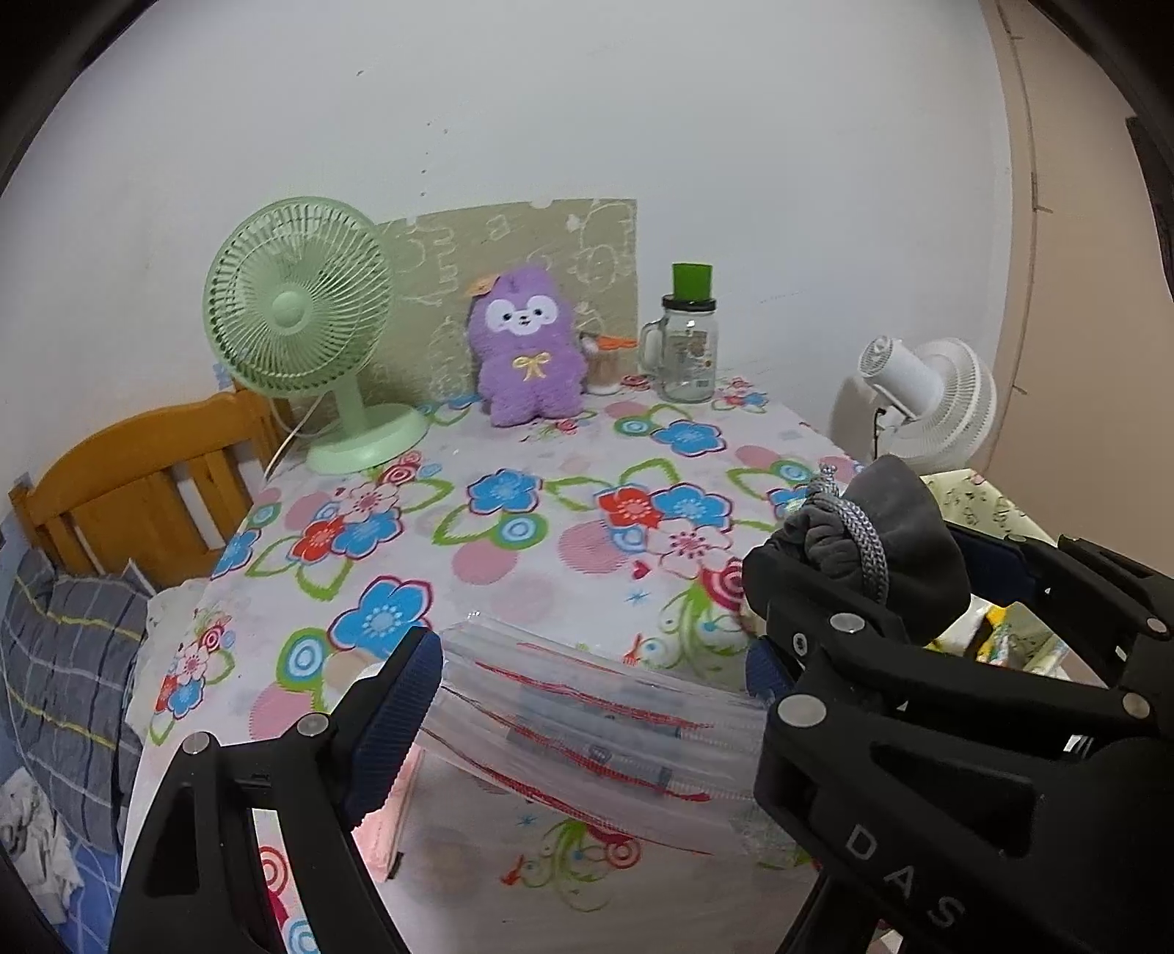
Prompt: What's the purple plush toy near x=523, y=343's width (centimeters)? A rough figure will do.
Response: 13 centimeters

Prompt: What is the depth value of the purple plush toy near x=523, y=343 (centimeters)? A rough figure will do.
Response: 52 centimeters

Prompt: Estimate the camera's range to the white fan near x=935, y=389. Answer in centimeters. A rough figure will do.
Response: 62 centimeters

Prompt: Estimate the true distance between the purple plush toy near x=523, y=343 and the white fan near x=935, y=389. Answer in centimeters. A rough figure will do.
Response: 71 centimeters

